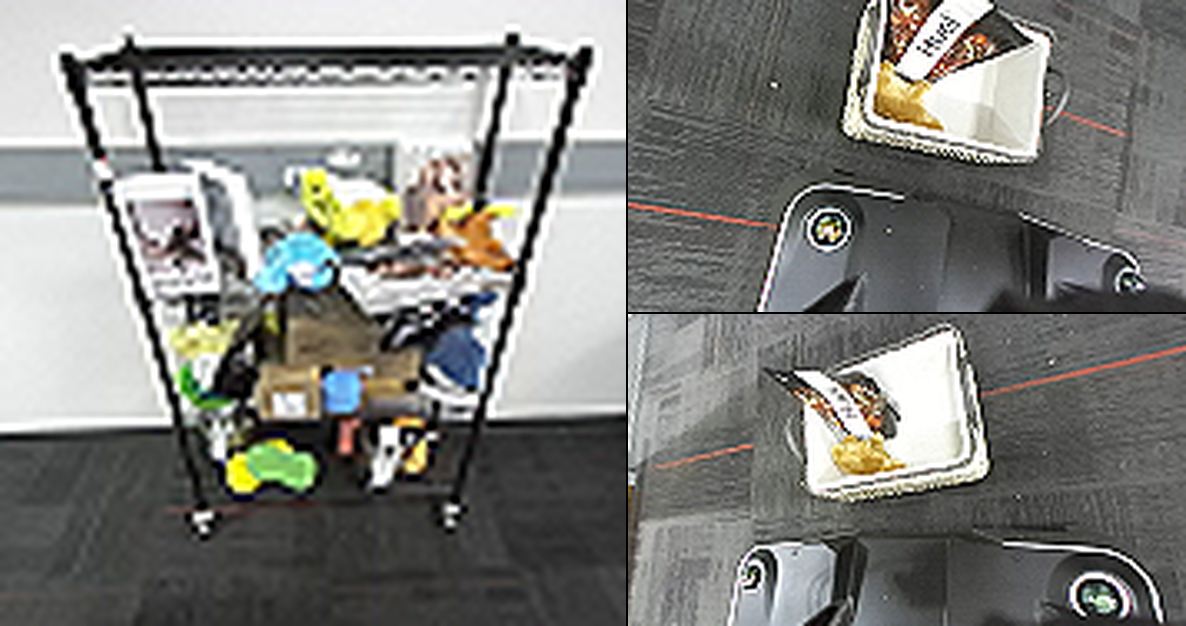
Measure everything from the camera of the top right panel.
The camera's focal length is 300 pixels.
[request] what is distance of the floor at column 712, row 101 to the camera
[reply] 22.7 in
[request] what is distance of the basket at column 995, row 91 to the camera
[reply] 30.2 in
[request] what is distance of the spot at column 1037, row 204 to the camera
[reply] 32.7 in
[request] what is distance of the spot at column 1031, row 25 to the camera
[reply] 24.3 in
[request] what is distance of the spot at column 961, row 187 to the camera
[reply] 29.7 in
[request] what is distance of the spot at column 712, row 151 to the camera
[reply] 22.6 in
